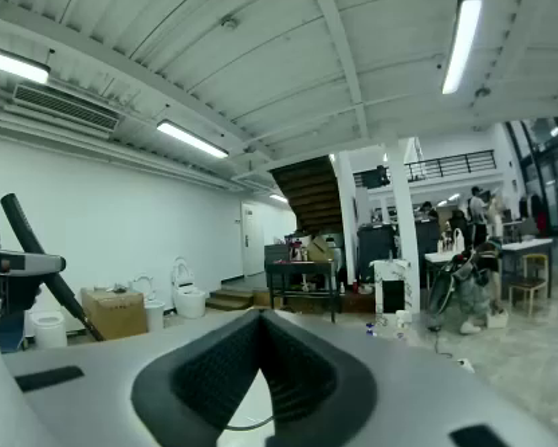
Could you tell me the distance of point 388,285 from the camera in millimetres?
2354

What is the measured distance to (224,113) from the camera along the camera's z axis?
7.804 ft

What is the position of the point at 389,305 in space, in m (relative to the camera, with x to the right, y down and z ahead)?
(1.398, 1.029, 2.323)

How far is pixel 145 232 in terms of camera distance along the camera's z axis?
288.1 centimetres

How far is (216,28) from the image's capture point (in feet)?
3.895

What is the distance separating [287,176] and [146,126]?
2893mm

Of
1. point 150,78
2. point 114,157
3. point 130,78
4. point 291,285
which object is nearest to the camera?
point 130,78

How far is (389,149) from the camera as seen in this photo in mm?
2805

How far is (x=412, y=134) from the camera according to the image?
272.8cm

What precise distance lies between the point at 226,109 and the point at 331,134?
178.5 cm

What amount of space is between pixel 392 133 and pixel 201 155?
3264 millimetres

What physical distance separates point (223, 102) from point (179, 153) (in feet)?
5.261

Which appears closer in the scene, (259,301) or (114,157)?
(114,157)

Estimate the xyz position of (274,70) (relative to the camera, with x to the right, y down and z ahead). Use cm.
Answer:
(-2.3, -154.9, 174.8)

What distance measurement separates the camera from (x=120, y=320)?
5.662 ft

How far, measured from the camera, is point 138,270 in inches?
106.32

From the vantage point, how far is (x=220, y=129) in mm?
2425

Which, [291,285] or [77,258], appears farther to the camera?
[291,285]

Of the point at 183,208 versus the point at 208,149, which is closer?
the point at 208,149

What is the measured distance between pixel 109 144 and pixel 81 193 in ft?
2.609

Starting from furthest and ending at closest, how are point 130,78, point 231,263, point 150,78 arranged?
point 231,263 > point 150,78 > point 130,78

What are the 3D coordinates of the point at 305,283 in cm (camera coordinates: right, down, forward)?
(41.9, 95.3, 314.0)

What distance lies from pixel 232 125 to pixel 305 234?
2.707 m
